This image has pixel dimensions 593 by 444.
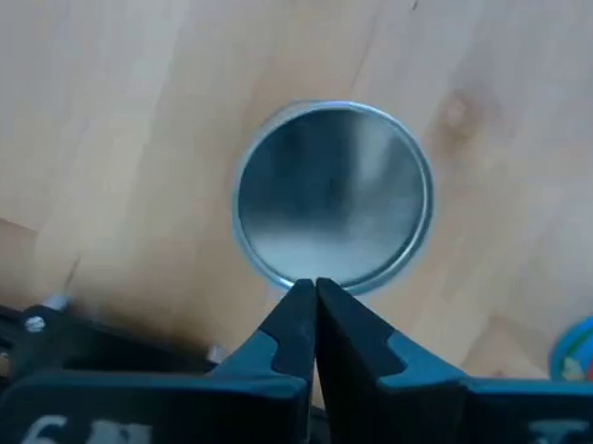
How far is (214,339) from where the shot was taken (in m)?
0.258

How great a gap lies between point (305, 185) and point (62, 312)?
0.179 metres

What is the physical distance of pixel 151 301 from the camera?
0.811 feet

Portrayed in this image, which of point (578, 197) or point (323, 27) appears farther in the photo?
point (578, 197)

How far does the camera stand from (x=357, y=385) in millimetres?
68

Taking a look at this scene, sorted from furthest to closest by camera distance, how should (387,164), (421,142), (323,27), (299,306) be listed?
1. (421,142)
2. (323,27)
3. (387,164)
4. (299,306)

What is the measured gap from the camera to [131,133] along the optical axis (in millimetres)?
216

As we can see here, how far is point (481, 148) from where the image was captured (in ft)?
0.754

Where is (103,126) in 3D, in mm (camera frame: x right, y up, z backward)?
(-107, 53, -214)

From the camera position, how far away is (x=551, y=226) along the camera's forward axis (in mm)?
247

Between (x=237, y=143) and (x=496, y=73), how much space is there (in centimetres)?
14.3

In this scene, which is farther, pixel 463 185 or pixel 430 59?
pixel 463 185

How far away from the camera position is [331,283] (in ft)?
0.338

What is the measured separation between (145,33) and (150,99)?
3.2 cm

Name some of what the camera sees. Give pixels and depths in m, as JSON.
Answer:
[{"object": "can", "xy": [332, 195], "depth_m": 0.140}]

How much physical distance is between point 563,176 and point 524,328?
0.101 m

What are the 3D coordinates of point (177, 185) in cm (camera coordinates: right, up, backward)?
(-6.9, 2.1, -22.6)

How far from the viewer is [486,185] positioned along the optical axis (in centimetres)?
23.7
